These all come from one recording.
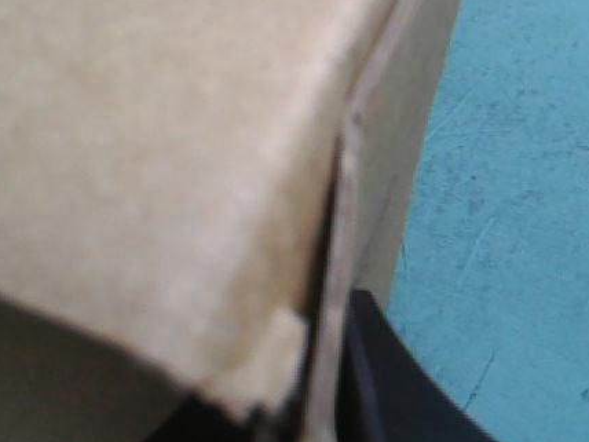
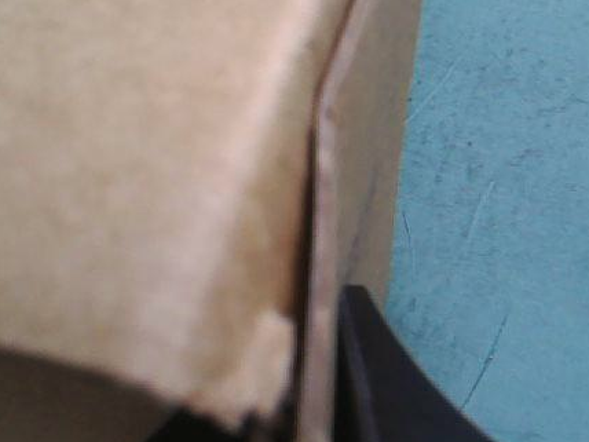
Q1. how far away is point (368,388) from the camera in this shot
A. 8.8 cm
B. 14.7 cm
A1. A

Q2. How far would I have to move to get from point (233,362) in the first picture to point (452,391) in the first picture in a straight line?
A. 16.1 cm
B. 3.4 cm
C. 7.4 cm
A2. A

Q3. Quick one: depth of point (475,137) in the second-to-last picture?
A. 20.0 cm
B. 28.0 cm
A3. B

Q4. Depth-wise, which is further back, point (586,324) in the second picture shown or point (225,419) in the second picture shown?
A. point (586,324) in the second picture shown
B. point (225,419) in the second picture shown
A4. A

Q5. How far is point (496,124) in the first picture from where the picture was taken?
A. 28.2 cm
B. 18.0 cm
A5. A

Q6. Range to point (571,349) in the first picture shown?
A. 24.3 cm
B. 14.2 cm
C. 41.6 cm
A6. A

